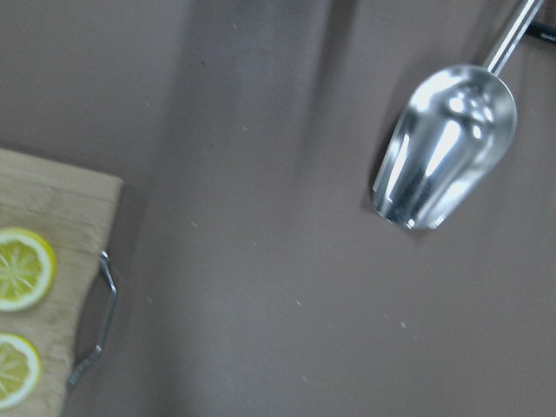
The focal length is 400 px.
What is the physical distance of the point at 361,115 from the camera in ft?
1.22

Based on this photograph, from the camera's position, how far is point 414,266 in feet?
1.25

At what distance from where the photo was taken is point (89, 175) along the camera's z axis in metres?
0.32

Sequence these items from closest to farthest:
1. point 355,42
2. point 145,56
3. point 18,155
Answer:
1. point 18,155
2. point 145,56
3. point 355,42

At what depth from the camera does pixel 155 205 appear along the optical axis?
347 mm

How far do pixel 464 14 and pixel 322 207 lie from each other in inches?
9.18

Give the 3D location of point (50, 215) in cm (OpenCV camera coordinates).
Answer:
(-18.1, 0.7, 31.9)

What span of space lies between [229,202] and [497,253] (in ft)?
0.86

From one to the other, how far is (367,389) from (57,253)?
11.62 inches

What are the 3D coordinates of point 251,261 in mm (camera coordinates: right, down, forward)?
(-25, 49, 359)

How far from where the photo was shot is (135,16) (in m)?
0.34

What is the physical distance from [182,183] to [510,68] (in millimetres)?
335

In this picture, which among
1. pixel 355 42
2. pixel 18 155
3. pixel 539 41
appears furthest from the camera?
pixel 539 41

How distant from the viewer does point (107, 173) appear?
0.34 meters

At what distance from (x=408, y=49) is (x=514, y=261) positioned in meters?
0.23

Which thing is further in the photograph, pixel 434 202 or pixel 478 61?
pixel 478 61

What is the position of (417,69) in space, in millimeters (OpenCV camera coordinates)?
(131, -131, 380)

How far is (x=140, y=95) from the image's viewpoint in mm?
345

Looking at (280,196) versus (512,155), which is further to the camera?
(512,155)

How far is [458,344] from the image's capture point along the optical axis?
1.265 ft

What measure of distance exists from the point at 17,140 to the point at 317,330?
30.4 cm

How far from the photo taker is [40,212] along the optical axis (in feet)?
1.04

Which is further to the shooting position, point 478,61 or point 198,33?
point 478,61
